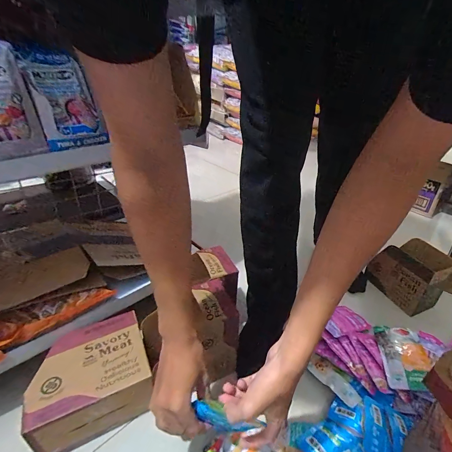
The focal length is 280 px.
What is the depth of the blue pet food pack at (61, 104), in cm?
43.1
